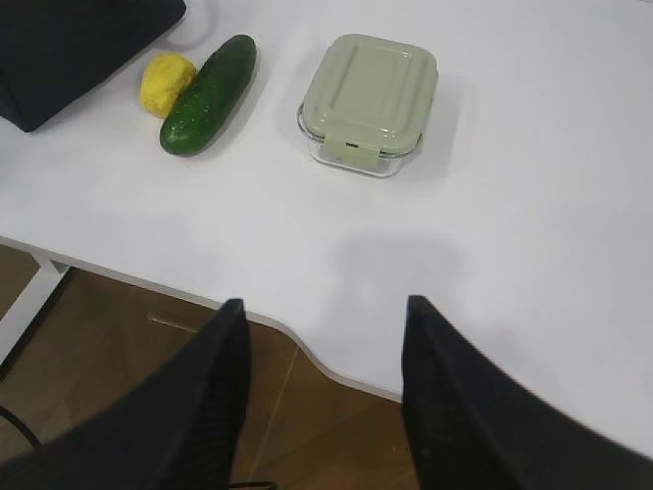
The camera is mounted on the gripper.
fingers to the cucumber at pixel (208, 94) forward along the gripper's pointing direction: 364 mm
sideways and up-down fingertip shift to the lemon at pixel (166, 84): 135 mm to the left, 2 mm up
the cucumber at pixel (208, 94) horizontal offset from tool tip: 97 mm to the left
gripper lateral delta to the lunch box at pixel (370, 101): 47 mm to the right
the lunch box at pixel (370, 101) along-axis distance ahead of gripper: 340 mm
